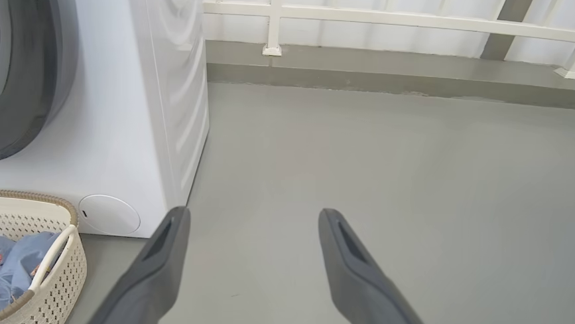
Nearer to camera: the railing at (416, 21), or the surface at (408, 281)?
surface at (408, 281)
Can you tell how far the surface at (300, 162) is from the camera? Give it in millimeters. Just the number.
856
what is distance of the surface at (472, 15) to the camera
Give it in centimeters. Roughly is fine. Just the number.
123
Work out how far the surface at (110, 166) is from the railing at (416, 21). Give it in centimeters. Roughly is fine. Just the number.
113
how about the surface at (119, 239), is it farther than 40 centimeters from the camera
Yes
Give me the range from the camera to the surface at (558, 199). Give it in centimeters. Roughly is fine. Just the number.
83
